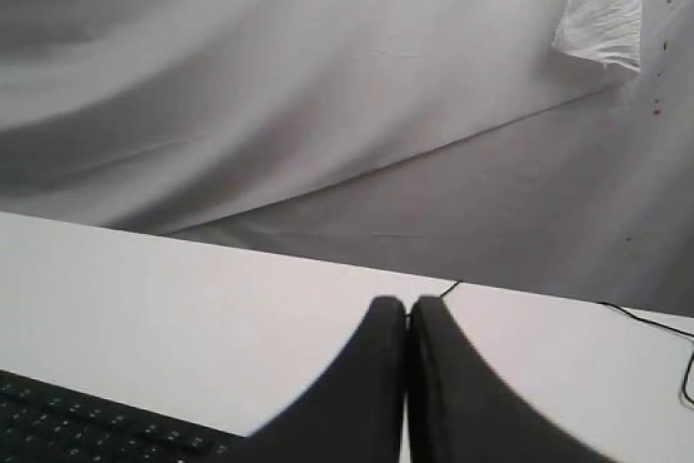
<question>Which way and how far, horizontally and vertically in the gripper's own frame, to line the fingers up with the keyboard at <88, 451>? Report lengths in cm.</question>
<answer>left: 20.2; down: 22.1</answer>
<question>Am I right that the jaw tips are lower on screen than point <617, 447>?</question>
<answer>no</answer>
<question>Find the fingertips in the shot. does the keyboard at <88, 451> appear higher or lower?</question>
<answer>lower</answer>
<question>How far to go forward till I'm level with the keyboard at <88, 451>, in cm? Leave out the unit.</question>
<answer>22.4</answer>
